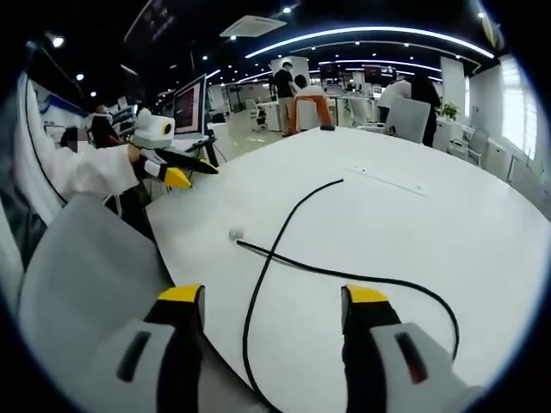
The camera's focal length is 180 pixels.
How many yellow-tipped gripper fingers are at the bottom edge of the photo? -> There are two yellow-tipped fingers at the bottom edge.
the depth at the surface at (254,323)? Measure in centimeters. Return JSON. -> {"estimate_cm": 22.1}
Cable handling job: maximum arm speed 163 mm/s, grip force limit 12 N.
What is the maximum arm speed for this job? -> 163 mm/s
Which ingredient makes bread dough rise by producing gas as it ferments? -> Yeast
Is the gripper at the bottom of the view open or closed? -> Open
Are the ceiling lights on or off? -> On
